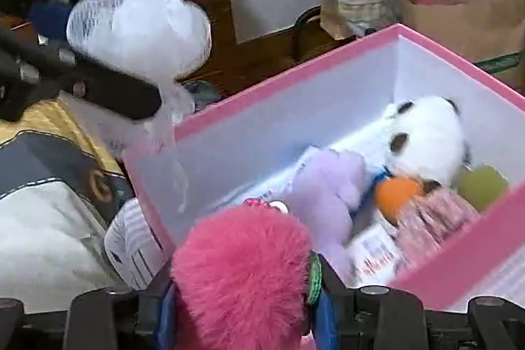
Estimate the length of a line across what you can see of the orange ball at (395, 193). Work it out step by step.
Actual size ≈ 3.7 cm
Edges: (380, 210), (410, 178)
Size in pixels = √((410 − 380)² + (210 − 178)²) = 44 px
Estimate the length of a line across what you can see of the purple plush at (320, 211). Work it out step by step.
Actual size ≈ 5.2 cm
Edges: (285, 205), (351, 217)
Size in pixels = √((351 − 285)² + (217 − 205)²) = 67 px
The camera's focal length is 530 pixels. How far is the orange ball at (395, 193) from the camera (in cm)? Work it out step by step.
Distance from the camera = focal length × actual size / size in pixels = 530 × 3.7 / 44 = 44.6 cm
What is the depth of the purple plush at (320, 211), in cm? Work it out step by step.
Distance from the camera = focal length × actual size / size in pixels = 530 × 5.2 / 67 = 41.1 cm
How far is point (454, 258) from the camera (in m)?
0.31
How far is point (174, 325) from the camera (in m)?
0.11
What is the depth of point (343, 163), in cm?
41.1
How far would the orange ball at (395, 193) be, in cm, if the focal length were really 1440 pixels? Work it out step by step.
Distance from the camera = focal length × actual size / size in pixels = 1440 × 3.7 / 44 = 121.1 cm
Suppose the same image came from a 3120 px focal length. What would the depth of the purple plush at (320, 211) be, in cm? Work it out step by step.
Distance from the camera = focal length × actual size / size in pixels = 3120 × 5.2 / 67 = 242.1 cm
